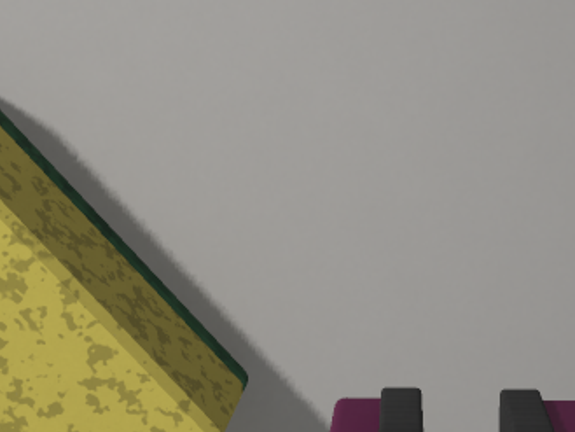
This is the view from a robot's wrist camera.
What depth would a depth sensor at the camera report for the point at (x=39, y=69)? 23.1 centimeters
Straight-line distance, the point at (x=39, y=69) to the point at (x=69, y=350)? 7.0 centimeters
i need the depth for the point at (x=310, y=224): 23.0 centimeters
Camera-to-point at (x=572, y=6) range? 21.1 centimeters
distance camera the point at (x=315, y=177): 22.7 centimeters
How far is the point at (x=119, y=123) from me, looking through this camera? 23.1 centimeters
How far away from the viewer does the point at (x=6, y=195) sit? 20.5 centimeters
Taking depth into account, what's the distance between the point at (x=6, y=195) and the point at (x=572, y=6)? 13.3 centimeters
